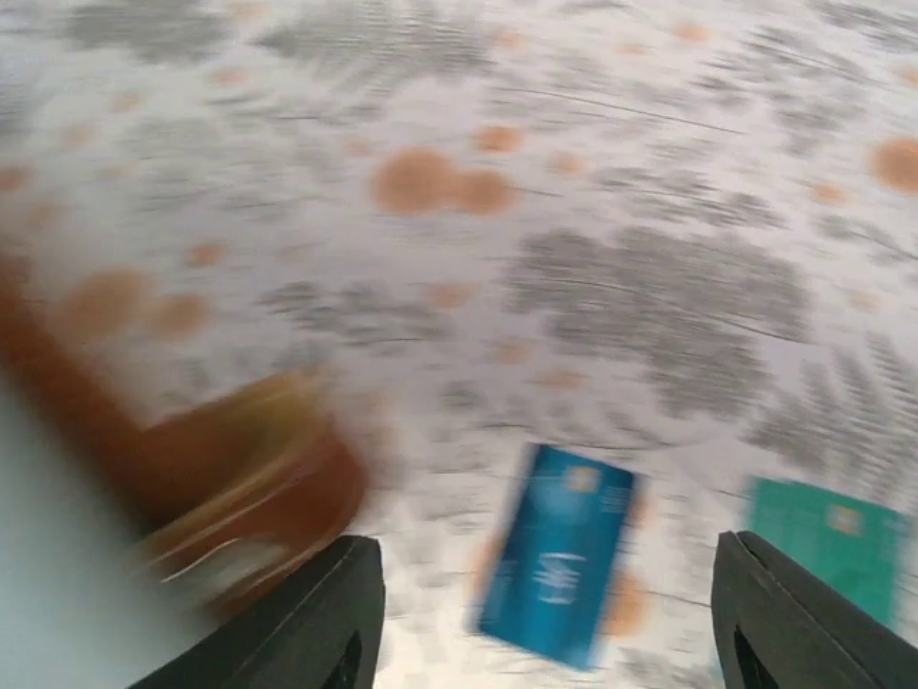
Operator: Estimate the blue card at <545, 599>'s real width, not how big it looks in the image. Use cm.
Robot: 4.8cm
Operator: Please tell me how long the blue card at <545, 599> is. Use cm.
Robot: 8.3cm
Operator: What's the depth of the teal-green card at <836, 531> in this frame? Use cm.
Robot: 26.6cm
Operator: What depth does the camera see the blue card at <545, 599> at? Use cm.
Robot: 25.9cm
